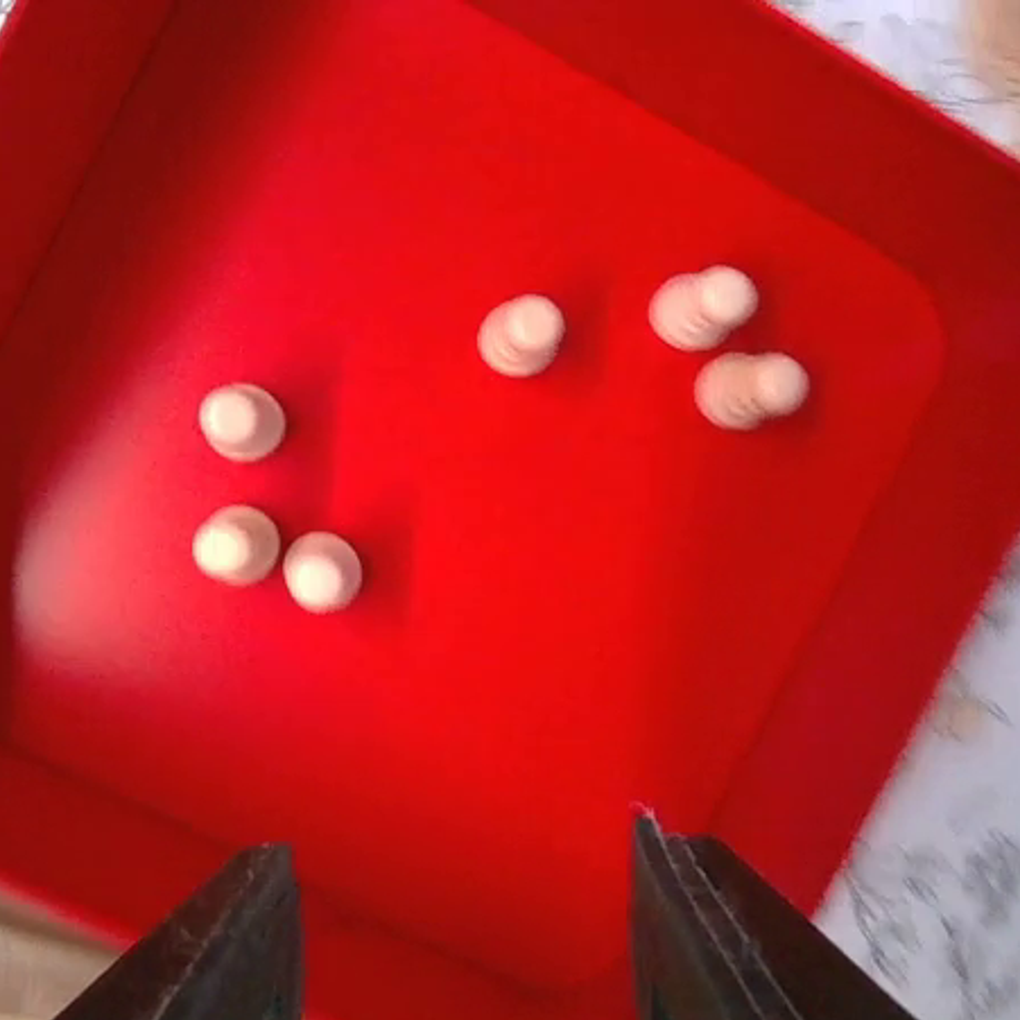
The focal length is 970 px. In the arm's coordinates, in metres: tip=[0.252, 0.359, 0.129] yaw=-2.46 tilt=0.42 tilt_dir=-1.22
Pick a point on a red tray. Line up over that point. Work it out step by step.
Red tray: at (254, 186)
Going straight down, the gripper lands at: (417, 684)
Offset right in the image ≈ -0.033 m
Offset up in the image ≈ 0.105 m
Image right, in the arm's axes = (cos(yaw), sin(yaw)) = (cos(-2.46), sin(-2.46)) = (-0.777, -0.630)
Image up, in the arm's axes = (-sin(yaw), cos(yaw)) = (0.630, -0.777)
Move = offset right · image right + offset up · image up = -0.033 · (-0.777, -0.630) + 0.105 · (0.630, -0.777) = (0.092, -0.061) m
Goal = tip + move = (0.252, 0.359) + (0.092, -0.061) = (0.344, 0.298) m
Length of the move = √(0.092² + (-0.061)²) = 0.110 m
Lined up before moving (within 0.02 m)? 0.110 ≥ 0.02, so no
